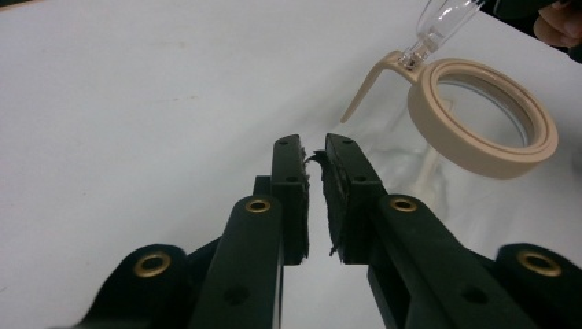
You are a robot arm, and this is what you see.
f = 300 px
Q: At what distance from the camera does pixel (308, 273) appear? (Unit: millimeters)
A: About 185 millimeters
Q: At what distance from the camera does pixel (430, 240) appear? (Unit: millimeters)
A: About 63 millimeters
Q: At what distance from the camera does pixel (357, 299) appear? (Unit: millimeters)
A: About 182 millimeters
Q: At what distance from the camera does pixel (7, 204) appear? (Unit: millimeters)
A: About 172 millimeters
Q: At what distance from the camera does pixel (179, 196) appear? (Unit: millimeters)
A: About 196 millimeters
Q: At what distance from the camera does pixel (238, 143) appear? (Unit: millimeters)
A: About 231 millimeters
